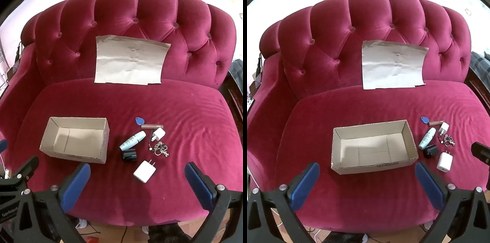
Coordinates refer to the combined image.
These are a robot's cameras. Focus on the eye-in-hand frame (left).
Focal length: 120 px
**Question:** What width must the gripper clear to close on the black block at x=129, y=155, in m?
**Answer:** around 0.042 metres

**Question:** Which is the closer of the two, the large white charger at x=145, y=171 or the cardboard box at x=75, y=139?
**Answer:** the large white charger

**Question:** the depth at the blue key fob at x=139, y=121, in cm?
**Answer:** around 39.2 centimetres

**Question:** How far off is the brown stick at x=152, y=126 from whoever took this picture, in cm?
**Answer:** around 37.6 centimetres

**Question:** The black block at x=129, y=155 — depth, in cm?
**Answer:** around 31.1 centimetres

